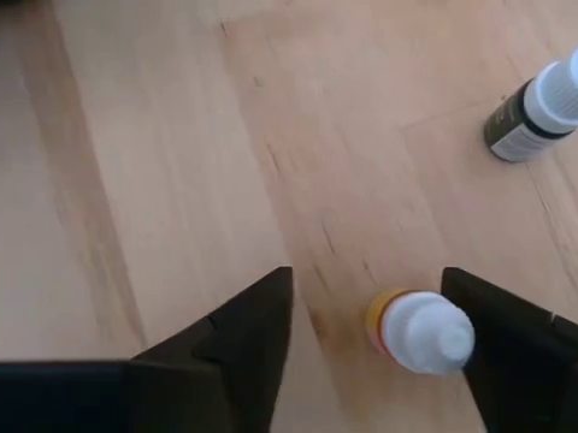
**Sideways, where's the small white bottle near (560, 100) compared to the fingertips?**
Right: 4.4 cm.

